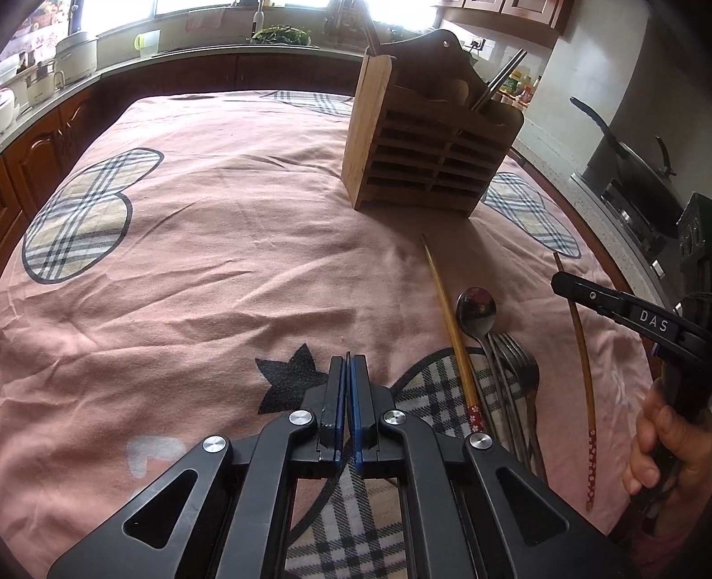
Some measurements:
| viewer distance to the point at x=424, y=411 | 14.8cm |
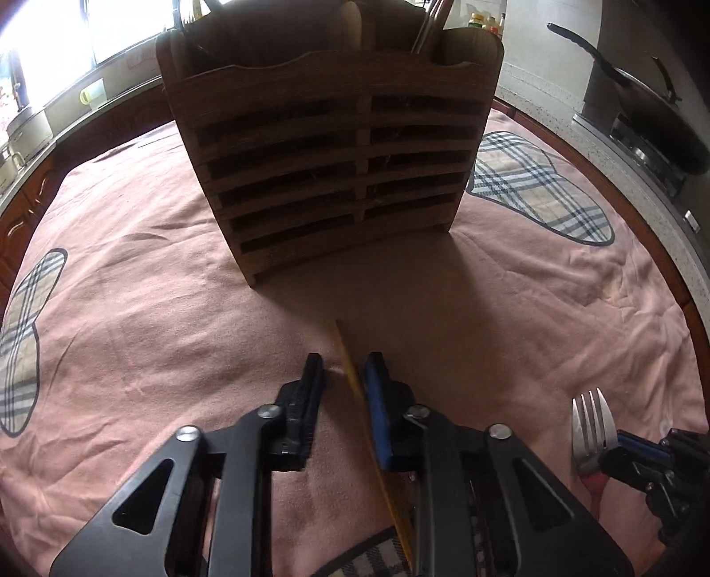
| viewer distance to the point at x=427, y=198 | 15.4cm |
